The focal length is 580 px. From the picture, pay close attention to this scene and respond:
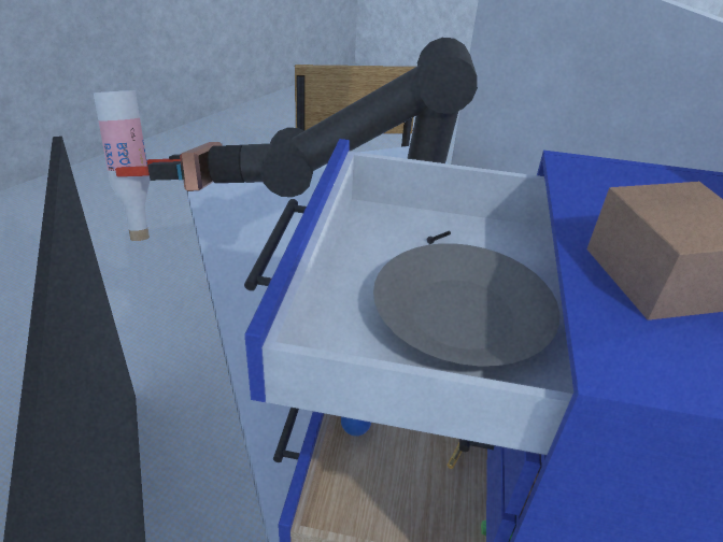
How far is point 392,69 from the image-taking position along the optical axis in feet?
6.452

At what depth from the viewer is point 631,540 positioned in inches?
18.43

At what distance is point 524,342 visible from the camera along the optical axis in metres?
0.518

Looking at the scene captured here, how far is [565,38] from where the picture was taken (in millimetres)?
1193

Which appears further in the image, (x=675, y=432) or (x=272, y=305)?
(x=272, y=305)

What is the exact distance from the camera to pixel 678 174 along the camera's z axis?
24.85 inches

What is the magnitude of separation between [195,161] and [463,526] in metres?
0.599

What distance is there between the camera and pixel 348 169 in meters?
0.653

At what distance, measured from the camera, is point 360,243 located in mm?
644

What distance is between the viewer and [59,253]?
105.5cm

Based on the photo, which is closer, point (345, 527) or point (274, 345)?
point (274, 345)

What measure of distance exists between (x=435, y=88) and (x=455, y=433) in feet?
1.609

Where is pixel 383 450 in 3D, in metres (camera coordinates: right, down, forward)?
(0.028, 0.227, 0.743)

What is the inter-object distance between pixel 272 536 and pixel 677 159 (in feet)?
2.836

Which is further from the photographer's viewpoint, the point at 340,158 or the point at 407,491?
the point at 407,491

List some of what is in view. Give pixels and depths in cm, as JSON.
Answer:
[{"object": "box", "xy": [680, 250], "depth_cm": 40.7}, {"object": "plate", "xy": [466, 304], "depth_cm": 56.7}, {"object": "bottle", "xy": [125, 154], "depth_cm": 88.1}]

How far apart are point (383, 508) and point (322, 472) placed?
0.280 ft

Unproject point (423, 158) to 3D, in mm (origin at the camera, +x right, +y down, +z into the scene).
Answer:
(90, -164, 855)
